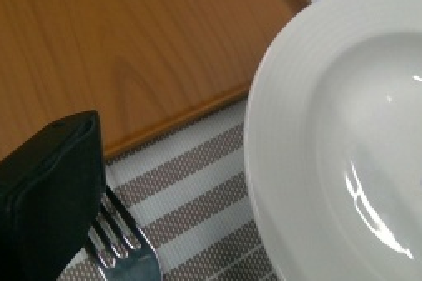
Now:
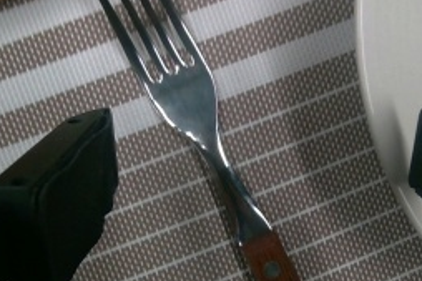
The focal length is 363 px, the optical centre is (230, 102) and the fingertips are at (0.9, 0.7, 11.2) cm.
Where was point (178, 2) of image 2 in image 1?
[124, 198]
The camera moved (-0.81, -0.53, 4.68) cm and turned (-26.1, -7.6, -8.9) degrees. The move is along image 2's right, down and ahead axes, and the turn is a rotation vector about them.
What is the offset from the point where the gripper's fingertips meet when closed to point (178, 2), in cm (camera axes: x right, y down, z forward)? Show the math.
Match in image 1: (124, 198)
Lens distortion: small, but there's too little parallax to triangulate reliably
Estimated depth ~ 13.2 cm
Right of the camera = (x - centre x) * depth / focal length = (178 - 230) * 13.2 / 363 = -1.9 cm
Down from the camera = (y - centre y) * depth / focal length = (2 - 102) * 13.2 / 363 = -3.6 cm
Offset = (right, down, depth) - fingertips = (-1.9, -3.6, 13.2) - (0.9, 0.7, 11.2) = (-2.8, -4.3, 2.0) cm
Between the fingers? no
